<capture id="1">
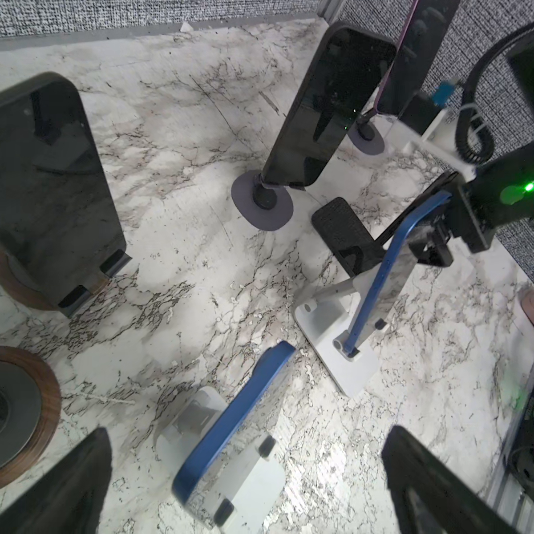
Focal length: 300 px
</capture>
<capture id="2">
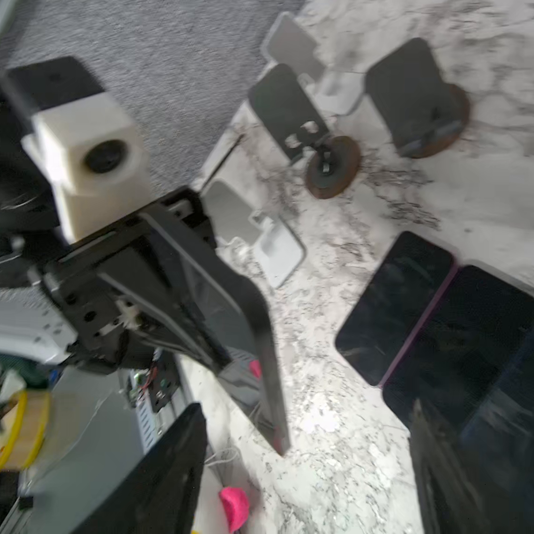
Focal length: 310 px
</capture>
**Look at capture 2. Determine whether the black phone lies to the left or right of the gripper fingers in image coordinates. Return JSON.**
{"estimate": "right"}

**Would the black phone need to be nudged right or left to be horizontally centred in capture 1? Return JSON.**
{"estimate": "left"}

